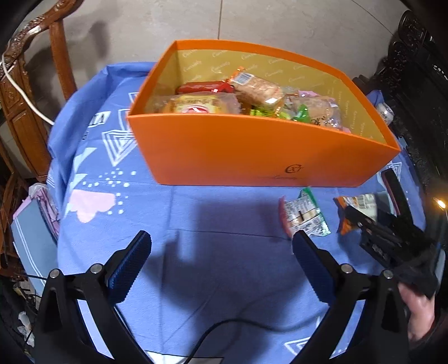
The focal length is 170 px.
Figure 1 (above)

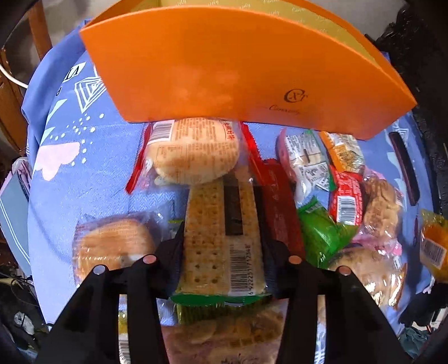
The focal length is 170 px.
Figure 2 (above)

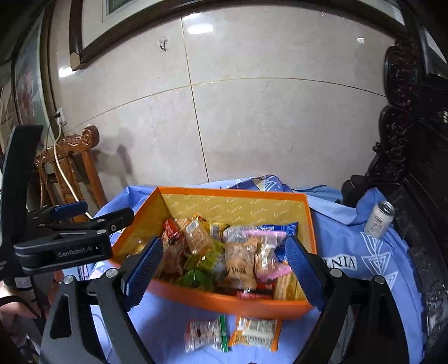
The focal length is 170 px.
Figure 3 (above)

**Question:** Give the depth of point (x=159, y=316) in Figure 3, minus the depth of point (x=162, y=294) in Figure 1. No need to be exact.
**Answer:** 9 cm

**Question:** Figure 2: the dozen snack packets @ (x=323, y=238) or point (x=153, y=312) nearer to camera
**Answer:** Point (x=153, y=312)

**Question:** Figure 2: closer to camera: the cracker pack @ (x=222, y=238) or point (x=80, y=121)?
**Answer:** The cracker pack @ (x=222, y=238)

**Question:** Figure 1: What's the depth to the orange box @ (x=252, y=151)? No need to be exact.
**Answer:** 15 cm

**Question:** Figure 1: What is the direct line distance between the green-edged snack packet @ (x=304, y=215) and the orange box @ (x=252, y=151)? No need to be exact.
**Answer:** 10 cm

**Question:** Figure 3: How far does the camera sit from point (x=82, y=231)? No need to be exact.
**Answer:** 9 cm

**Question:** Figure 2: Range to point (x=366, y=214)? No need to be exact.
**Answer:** 14 cm

